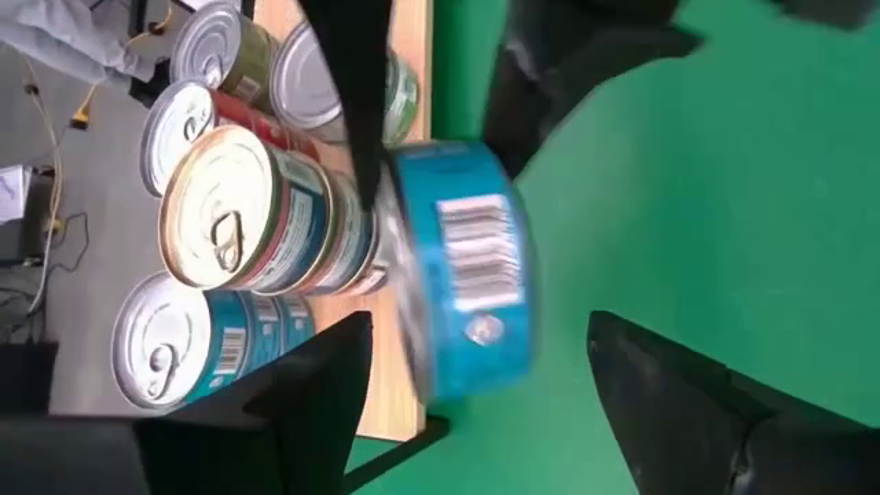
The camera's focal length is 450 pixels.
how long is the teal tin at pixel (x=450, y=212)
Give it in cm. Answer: It's 7.2cm long.
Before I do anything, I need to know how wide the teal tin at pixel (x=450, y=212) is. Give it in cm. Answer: Roughly 3.7cm.
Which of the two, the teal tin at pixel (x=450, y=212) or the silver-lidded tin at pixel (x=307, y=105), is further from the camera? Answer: The silver-lidded tin, by depth.
